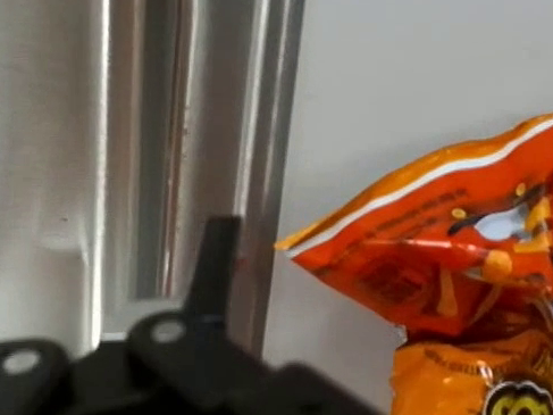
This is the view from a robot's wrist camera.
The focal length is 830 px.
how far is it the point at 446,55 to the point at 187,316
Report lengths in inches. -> 5.9 inches
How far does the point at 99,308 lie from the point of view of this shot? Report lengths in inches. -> 15.4 inches
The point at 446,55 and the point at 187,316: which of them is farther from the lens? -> the point at 446,55
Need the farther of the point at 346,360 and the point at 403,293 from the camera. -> the point at 346,360
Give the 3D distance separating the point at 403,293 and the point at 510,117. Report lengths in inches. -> 2.5 inches
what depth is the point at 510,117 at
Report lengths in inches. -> 9.9 inches
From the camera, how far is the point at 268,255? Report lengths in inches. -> 10.8 inches
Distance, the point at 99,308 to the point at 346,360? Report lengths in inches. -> 5.7 inches
